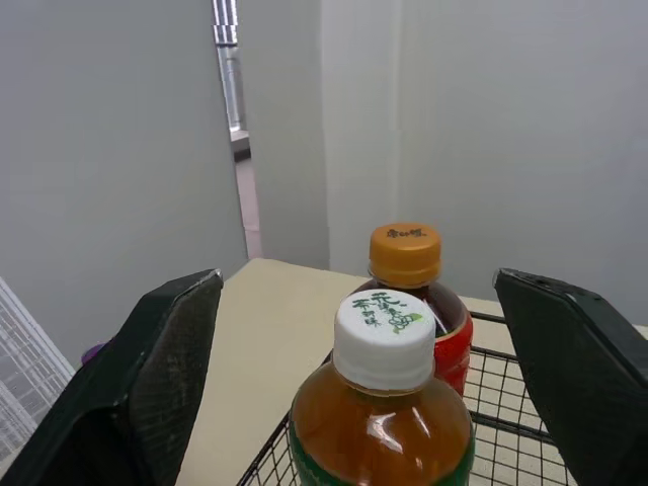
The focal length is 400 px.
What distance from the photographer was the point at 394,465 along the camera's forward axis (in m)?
0.104

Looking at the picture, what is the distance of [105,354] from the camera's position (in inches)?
2.44

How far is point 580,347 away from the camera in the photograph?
0.223 ft

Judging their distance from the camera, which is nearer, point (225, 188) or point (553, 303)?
point (553, 303)

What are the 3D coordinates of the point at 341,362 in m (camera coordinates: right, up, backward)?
(0.004, -0.032, -0.107)

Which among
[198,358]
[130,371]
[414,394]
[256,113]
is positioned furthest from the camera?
[256,113]

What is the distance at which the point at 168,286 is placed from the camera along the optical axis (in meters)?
0.081

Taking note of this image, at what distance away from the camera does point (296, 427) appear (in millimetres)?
121

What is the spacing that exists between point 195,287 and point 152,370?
0.022 metres

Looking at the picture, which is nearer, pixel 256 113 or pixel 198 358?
pixel 198 358

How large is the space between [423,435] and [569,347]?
0.053m

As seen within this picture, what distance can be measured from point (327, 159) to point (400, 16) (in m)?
0.322

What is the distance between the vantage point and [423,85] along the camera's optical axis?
811 mm

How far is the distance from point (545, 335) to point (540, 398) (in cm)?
1.4

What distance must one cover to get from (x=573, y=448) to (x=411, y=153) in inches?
33.17

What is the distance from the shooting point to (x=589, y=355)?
0.066 m

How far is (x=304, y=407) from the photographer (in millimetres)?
121

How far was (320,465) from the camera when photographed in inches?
4.35

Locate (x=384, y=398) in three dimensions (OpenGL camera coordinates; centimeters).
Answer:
(1.5, -4.2, -10.8)

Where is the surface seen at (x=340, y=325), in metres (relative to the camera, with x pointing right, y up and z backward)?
(0.003, -0.021, -0.105)

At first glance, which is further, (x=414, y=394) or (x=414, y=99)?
(x=414, y=99)

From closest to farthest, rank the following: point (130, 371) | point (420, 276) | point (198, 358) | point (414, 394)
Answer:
point (130, 371) → point (198, 358) → point (414, 394) → point (420, 276)
